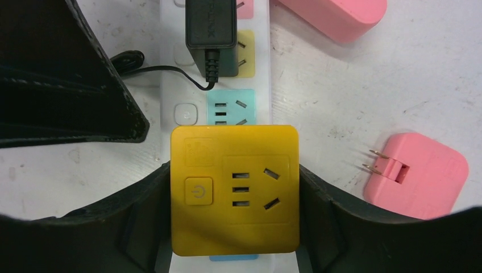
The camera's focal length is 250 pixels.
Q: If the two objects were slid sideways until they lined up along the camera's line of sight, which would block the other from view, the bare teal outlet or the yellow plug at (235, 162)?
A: The yellow plug.
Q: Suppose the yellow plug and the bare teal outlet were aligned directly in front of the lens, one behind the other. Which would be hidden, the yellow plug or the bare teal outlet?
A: The bare teal outlet.
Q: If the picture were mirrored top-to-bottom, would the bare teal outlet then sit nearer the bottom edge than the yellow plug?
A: Yes.
